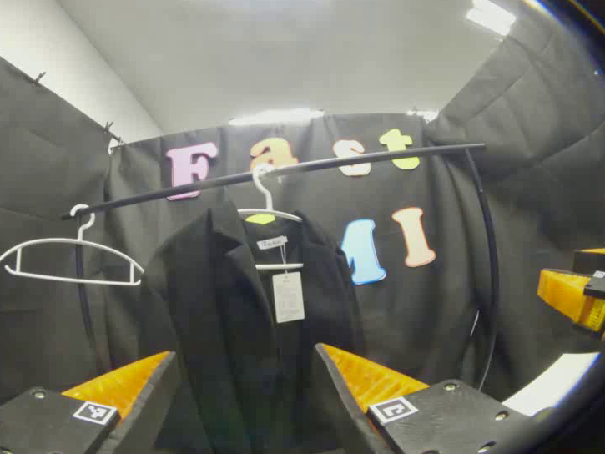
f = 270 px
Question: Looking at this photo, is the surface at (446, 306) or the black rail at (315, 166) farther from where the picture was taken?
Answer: the surface at (446, 306)

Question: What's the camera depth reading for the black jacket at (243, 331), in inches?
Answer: about 12.7 inches

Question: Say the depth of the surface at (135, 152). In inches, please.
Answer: about 50.3 inches

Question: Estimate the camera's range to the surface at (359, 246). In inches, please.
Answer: about 44.1 inches

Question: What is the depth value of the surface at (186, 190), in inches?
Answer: about 19.0 inches

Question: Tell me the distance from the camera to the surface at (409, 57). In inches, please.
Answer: about 79.5 inches

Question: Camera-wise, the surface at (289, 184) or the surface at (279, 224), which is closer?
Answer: the surface at (279, 224)

